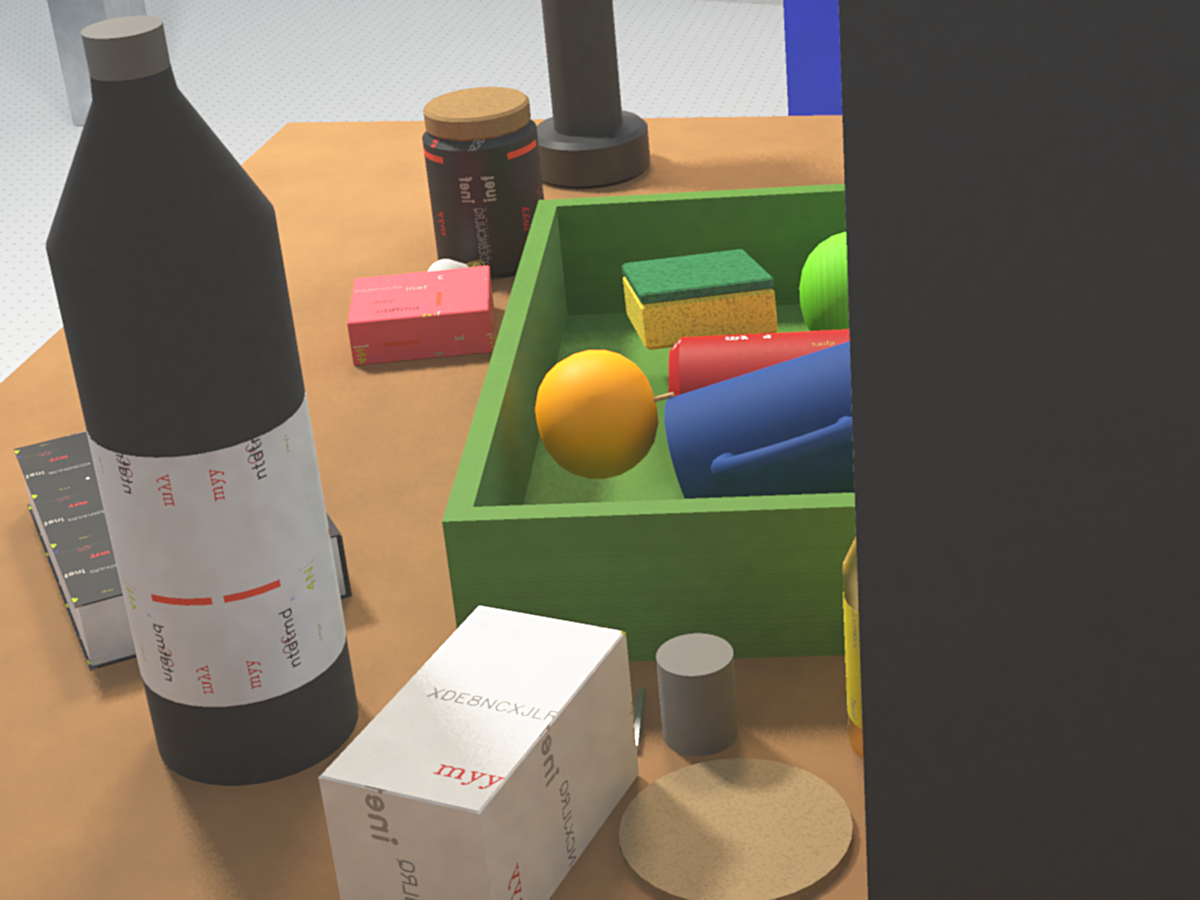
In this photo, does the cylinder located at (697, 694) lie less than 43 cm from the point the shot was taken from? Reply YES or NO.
NO.
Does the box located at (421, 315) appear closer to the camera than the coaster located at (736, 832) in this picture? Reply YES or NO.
NO.
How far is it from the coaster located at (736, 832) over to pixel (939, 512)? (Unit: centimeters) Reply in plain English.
That's roughly 27.1 cm.
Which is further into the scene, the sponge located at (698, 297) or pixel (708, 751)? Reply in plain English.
It's the sponge located at (698, 297).
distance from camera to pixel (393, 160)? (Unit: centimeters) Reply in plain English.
Around 156.3 cm.
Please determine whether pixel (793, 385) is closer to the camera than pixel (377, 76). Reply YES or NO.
YES.
